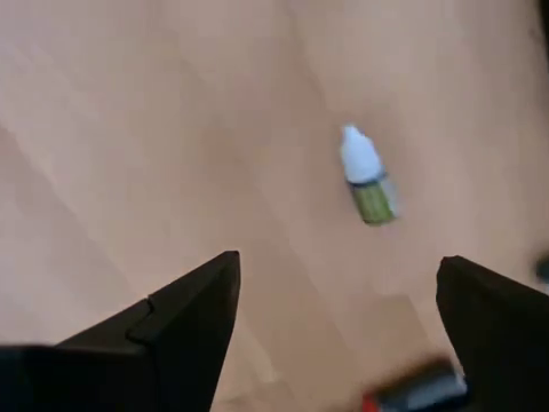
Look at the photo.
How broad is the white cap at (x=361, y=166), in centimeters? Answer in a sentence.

For the white cap at (x=361, y=166), the width is 1.5 centimeters.

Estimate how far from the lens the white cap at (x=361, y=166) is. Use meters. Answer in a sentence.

Relative to the camera, the white cap at (x=361, y=166) sits at a depth of 0.170 meters.

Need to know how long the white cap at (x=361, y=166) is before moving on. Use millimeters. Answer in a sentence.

Along its longest axis, the white cap at (x=361, y=166) measures 26 millimeters.

